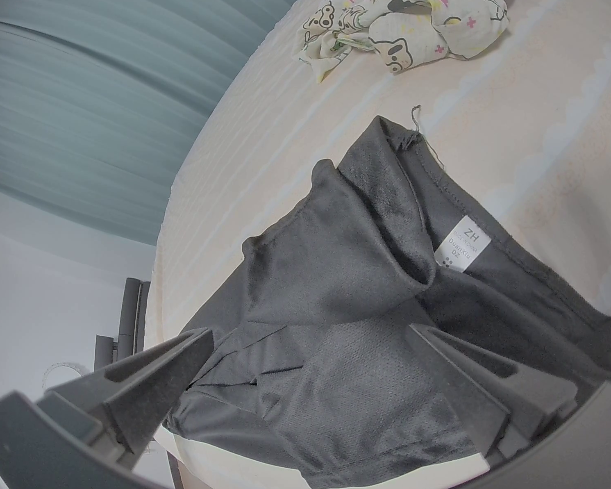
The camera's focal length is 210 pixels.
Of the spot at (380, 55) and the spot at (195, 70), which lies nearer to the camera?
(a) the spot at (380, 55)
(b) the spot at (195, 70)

(a)

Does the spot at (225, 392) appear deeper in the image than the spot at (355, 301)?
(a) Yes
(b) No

(a)

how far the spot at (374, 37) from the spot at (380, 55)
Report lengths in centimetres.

1.7 cm

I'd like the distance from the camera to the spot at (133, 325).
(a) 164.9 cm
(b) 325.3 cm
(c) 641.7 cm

(a)

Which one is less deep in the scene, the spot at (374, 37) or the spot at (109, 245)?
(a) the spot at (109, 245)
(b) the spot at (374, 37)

(b)

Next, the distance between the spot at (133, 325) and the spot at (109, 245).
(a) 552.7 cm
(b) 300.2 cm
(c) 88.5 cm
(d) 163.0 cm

(c)

